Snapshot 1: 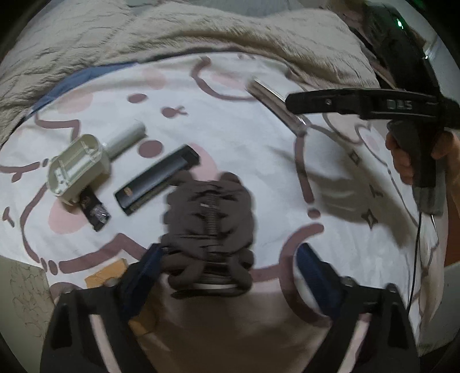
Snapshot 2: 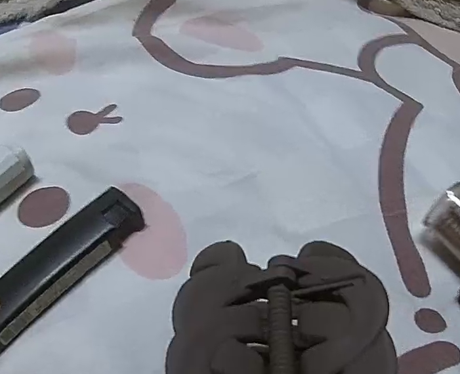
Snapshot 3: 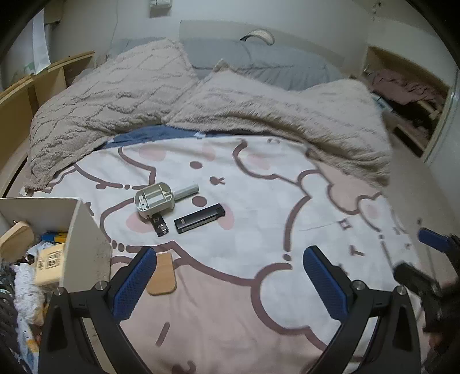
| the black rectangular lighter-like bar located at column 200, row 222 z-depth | 0.257 m |
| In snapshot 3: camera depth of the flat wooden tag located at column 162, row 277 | 0.198 m |
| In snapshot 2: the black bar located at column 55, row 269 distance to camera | 0.135 m |
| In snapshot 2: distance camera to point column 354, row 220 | 0.157 m |
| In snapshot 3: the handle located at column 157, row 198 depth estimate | 0.261 m |
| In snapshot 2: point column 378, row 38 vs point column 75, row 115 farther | point column 378, row 38 |
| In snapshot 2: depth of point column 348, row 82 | 0.228 m |
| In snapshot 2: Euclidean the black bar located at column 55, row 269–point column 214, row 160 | 0.081 m |
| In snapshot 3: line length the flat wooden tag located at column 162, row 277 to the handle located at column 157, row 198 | 0.121 m |
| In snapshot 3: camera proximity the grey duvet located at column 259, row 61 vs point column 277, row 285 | point column 277, row 285 |
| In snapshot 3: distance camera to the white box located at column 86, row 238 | 0.148 m |
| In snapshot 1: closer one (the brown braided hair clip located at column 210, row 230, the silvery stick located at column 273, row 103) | the brown braided hair clip |
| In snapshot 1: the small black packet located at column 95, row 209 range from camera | 0.115 m |
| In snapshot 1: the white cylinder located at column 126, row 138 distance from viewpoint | 0.139 m |
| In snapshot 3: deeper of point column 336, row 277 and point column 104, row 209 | point column 104, row 209 |
